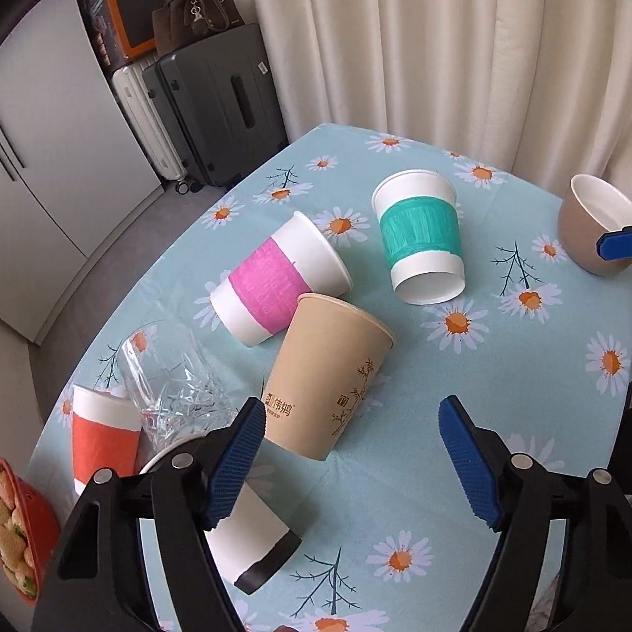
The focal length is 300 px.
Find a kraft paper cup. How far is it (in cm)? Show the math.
Pixel: (330, 377)
Edge pixels: (284, 449), (352, 305)
Size in the image = sqrt((352 - 284)**2 + (449 - 305)**2) = 159 px
Actual size ~ 8.9 cm
Distance from the camera = focal length * actual size / size in the image = 300 * 8.9 / 159 = 16.8 cm
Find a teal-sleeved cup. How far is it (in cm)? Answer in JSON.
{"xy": [421, 242], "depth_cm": 19.9}
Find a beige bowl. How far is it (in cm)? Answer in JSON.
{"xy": [596, 226], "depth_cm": 18.8}
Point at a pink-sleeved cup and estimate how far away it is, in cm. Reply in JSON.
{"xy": [279, 287], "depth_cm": 19.2}
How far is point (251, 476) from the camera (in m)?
0.190
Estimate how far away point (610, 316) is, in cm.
21.6
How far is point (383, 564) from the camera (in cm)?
15.3
